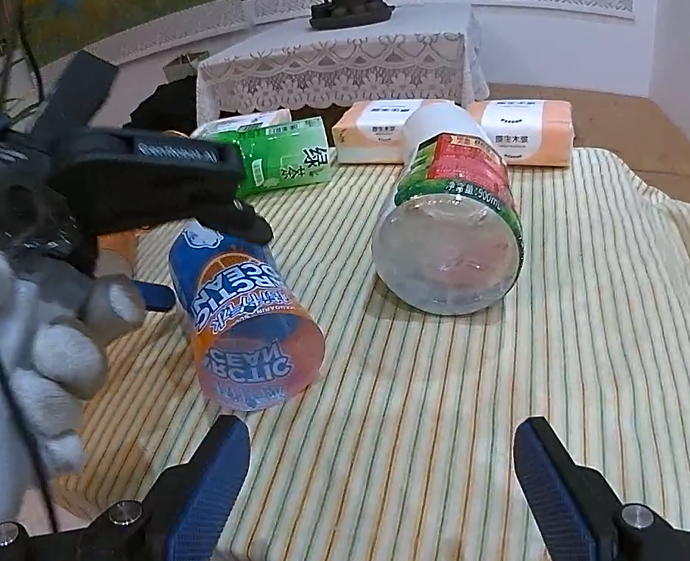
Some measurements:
Tell me how far into the scene the point at (x=162, y=82) sits, measured from the camera. 190.1 cm
For the log: distance between the point at (x=162, y=82) and the point at (x=590, y=71)? 186.4 cm
Estimate depth: the point at (x=46, y=193). 13.1 cm
What's the distance from my viewpoint to the point at (x=319, y=89)? 109.0 cm
Say the depth of the point at (x=562, y=242). 30.8 cm
Along the viewing direction, how far away is the point at (x=408, y=281)? 25.9 cm
Say the depth of the point at (x=590, y=71). 143.0 cm
